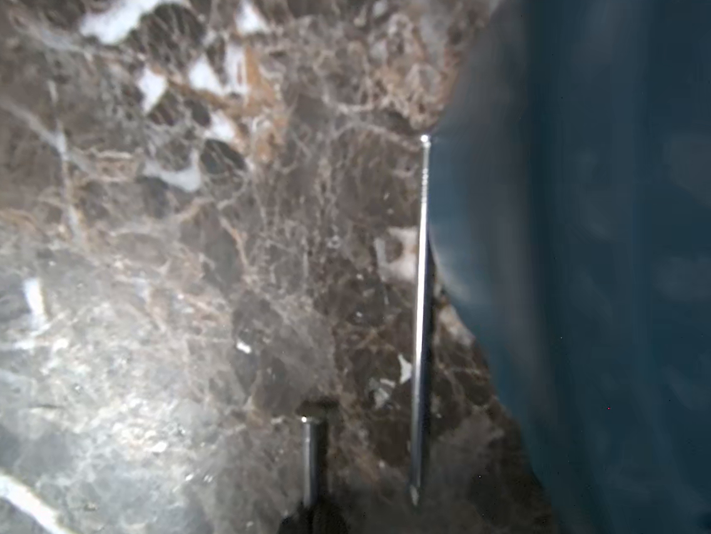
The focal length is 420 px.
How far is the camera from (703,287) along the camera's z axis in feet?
0.314

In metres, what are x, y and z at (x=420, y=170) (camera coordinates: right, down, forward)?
(0.013, -0.018, 0.090)

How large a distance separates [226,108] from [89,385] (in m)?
0.063

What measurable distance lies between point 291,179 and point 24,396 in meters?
0.073

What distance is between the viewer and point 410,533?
9.7cm

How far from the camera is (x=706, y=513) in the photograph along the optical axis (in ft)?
0.329

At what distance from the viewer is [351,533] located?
0.312 feet

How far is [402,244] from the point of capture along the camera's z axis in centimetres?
9.0

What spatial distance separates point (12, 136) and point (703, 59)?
0.136 m

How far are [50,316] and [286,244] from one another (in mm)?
53

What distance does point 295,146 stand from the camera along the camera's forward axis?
8.6 cm

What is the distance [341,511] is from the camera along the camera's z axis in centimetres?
9.4

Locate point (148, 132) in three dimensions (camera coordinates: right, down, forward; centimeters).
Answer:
(-4.2, -2.5, 8.2)

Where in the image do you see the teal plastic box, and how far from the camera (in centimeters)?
(685, 229), 9.4 centimeters

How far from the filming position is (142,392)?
0.086 metres
